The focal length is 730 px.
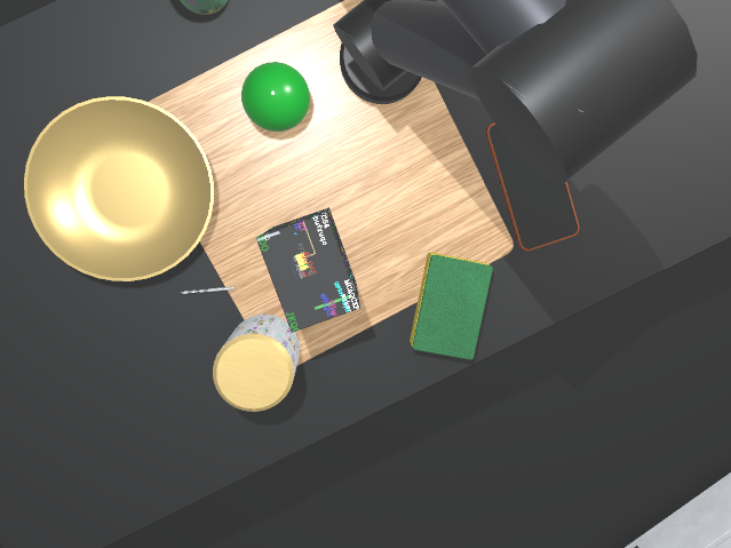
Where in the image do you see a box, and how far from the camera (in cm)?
(309,269), 61.6 cm

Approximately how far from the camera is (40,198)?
73.5 cm

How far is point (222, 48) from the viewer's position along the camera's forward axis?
751mm

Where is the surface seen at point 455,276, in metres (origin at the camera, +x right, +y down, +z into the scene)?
(0.093, 0.002, 0.750)

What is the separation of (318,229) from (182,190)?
0.701 feet

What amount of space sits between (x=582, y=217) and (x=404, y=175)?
0.201 meters

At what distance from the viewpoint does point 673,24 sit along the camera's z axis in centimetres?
28.5

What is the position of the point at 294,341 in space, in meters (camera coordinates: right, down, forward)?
(-0.072, 0.068, 0.745)

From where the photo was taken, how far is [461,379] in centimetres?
143.1

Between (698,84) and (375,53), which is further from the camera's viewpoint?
(698,84)

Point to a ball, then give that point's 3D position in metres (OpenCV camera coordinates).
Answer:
[276,96], at (-0.083, -0.167, 0.691)

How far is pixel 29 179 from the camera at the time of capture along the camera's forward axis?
28.46 inches

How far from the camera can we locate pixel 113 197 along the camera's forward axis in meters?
0.759

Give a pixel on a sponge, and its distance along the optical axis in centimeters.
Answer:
[451, 306], 75.3 centimeters

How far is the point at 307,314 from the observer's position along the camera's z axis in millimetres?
620

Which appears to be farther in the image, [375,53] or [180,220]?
[180,220]

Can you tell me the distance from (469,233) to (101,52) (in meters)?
0.418

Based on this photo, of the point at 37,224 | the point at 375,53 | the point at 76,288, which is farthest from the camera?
the point at 76,288

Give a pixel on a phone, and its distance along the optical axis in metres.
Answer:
(531, 197), 0.772 metres

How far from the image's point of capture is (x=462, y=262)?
74.8 centimetres

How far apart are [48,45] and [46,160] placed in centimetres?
11.8
